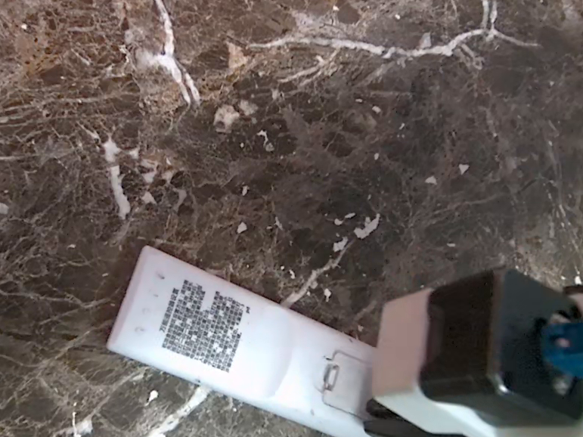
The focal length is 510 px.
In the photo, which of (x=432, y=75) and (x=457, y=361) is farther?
(x=432, y=75)

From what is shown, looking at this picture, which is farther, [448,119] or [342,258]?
[448,119]

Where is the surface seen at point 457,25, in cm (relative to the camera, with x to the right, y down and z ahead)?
(11.1, -12.2, 38.2)

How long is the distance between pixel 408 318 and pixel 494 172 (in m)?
0.23

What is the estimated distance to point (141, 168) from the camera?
26.2cm

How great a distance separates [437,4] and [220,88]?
0.18 meters

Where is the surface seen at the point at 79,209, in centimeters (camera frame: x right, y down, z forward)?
(-10.6, -0.4, 24.4)

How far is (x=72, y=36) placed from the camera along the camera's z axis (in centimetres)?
26.3

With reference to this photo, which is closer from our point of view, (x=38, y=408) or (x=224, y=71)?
(x=38, y=408)

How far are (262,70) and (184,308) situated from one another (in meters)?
0.14

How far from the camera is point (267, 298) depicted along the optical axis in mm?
273

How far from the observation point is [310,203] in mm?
299

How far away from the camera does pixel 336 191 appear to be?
1.012ft

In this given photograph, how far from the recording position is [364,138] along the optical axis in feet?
1.07

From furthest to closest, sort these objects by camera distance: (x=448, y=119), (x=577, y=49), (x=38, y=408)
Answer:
(x=577, y=49) → (x=448, y=119) → (x=38, y=408)

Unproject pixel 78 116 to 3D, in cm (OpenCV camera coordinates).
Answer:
(-10.9, -4.8, 25.4)

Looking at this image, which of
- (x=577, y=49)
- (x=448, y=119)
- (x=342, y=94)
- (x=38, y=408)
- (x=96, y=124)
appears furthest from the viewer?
(x=577, y=49)

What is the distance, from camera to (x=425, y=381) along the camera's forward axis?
143 millimetres

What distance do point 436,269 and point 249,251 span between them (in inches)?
4.84

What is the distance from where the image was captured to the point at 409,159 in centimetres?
33.7

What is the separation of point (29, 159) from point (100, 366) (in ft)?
0.33

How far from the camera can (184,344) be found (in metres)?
0.23
